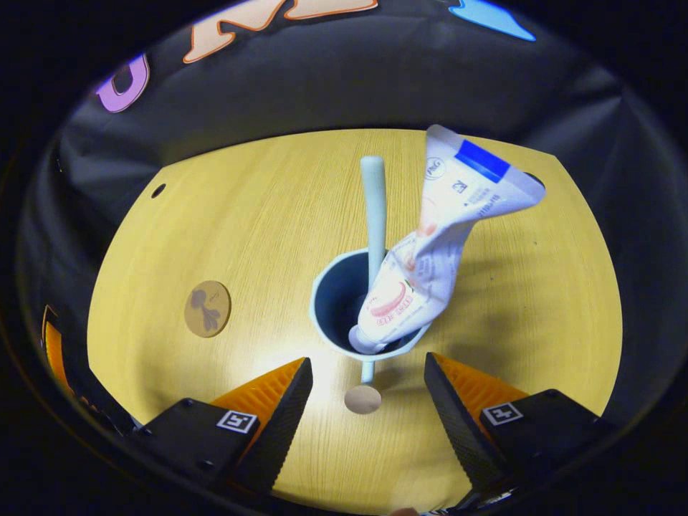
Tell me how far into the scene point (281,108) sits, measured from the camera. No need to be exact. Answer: Around 305 mm.
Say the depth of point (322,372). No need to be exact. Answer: Around 197 mm.
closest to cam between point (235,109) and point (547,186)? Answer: Point (547,186).
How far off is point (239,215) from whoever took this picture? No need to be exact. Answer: Around 308 mm.
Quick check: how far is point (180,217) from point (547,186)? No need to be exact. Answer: Around 628 mm.
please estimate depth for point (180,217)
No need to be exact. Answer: Around 342 mm.
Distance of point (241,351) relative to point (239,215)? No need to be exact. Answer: Around 211 mm.
